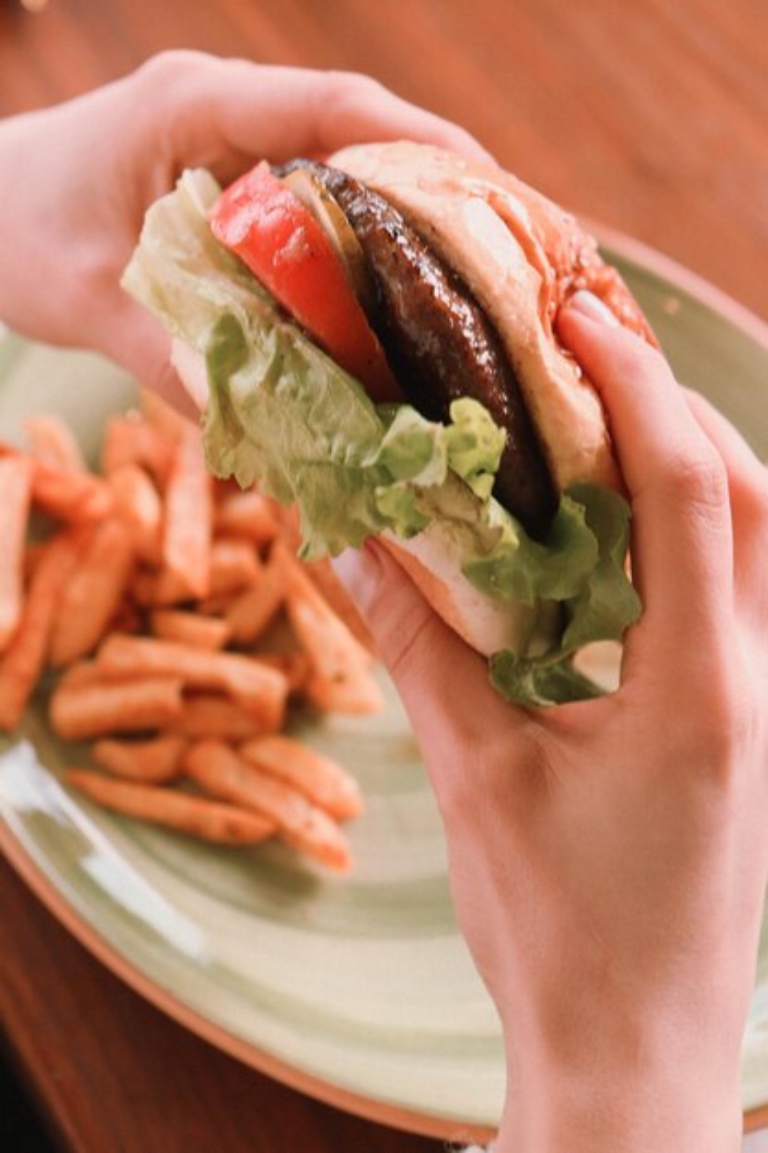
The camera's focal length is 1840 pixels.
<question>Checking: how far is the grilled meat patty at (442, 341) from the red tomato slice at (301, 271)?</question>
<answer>0.028 m</answer>
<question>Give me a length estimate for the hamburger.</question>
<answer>0.107 m</answer>
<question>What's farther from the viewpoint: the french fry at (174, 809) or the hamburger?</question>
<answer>the french fry</answer>
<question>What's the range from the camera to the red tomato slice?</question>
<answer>0.313 m</answer>
